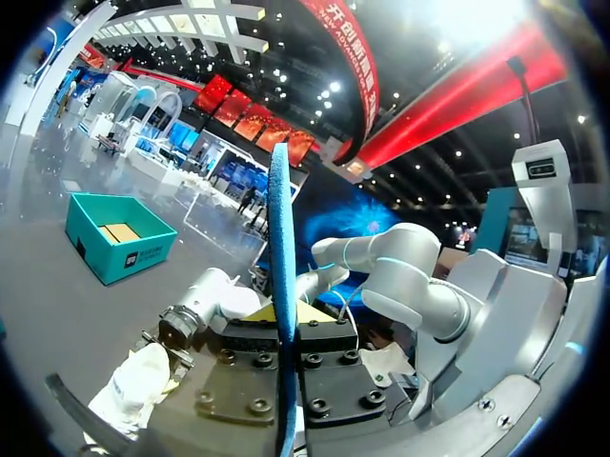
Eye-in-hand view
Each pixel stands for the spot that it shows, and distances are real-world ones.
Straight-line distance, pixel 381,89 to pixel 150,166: 6.5 metres.
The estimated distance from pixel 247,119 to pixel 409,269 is 7.8 metres.
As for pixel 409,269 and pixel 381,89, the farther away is pixel 381,89.
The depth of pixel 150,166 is 4.1 metres.
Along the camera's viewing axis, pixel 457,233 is 5.9 metres out.
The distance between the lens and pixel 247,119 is 6.6 metres.
